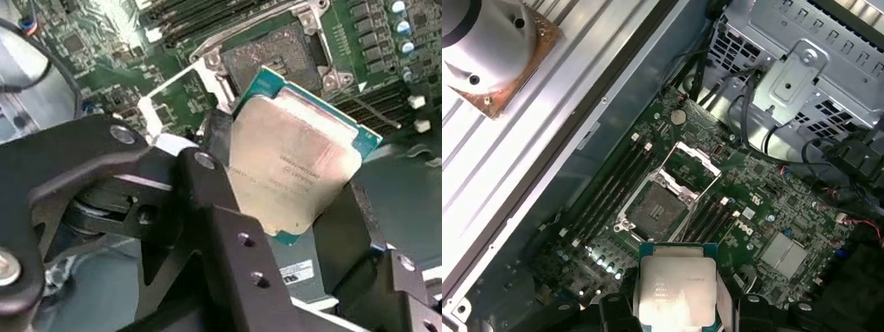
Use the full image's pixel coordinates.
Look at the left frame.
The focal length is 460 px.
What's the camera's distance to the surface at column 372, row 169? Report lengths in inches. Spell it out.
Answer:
fourteen inches
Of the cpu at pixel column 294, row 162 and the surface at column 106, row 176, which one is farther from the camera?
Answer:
the cpu at pixel column 294, row 162
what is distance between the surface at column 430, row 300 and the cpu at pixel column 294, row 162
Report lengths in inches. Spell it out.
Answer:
two inches
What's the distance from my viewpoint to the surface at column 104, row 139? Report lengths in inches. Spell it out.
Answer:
four inches
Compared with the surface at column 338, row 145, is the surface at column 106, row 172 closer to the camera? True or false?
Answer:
true
